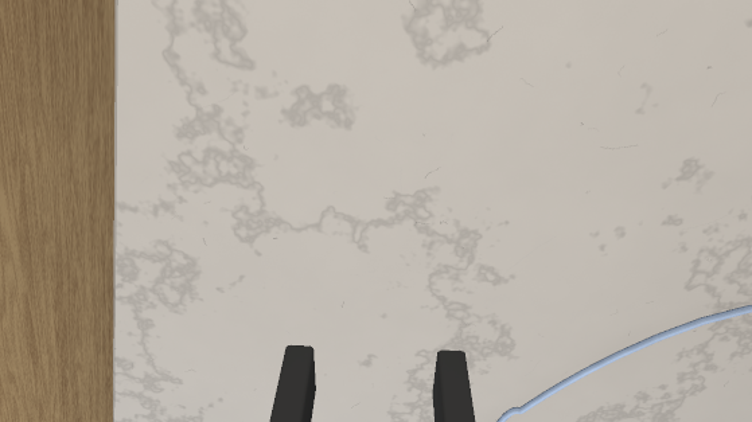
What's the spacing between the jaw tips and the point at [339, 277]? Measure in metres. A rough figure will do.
approximately 0.16 m
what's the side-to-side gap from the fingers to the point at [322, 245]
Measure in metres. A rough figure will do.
0.03 m to the left
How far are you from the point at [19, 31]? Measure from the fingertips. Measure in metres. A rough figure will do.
approximately 0.45 m
